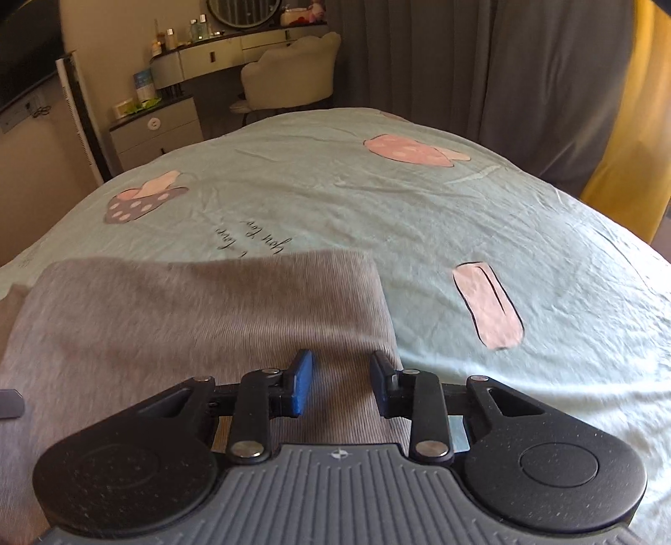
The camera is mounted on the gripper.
> Looking at this photo, what's the depth of the mint-green printed bedsheet near (461, 218)? Roughly is fine.
28 cm.
